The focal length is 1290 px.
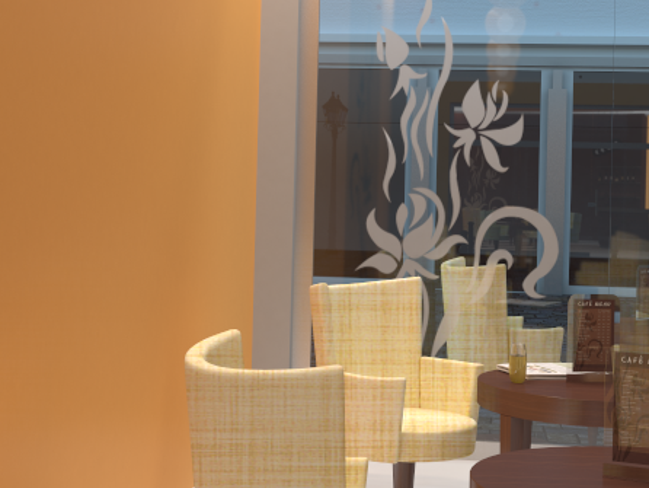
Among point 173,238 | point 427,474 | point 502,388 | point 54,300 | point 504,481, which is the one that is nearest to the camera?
point 504,481

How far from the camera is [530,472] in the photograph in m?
3.34

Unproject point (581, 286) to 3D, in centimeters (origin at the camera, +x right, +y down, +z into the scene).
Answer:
(132, 21, 669)

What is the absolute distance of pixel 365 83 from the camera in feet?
22.3

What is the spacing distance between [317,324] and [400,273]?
1734mm

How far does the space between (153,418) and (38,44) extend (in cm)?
183

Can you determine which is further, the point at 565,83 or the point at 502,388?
the point at 565,83

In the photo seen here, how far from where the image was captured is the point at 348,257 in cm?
685

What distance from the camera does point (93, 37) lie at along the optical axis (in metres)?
3.97

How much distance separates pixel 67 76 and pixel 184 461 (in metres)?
2.16

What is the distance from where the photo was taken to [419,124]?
22.2 ft

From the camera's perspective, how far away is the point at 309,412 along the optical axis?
274 cm

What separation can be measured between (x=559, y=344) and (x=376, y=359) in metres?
1.51

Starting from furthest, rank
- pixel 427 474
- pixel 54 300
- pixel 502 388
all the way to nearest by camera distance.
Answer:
pixel 427 474, pixel 502 388, pixel 54 300

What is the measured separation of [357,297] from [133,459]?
1362 millimetres

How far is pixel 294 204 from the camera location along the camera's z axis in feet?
22.4

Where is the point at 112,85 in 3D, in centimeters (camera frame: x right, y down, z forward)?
(-69, -52, 418)

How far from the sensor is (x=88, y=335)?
4.03m

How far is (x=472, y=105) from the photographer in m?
6.73

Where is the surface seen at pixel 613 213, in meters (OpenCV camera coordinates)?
(1.49, -0.16, 6.66)

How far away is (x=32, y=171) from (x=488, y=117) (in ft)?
12.0

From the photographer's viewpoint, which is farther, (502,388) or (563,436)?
(563,436)

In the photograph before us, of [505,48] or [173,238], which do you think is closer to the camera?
[173,238]
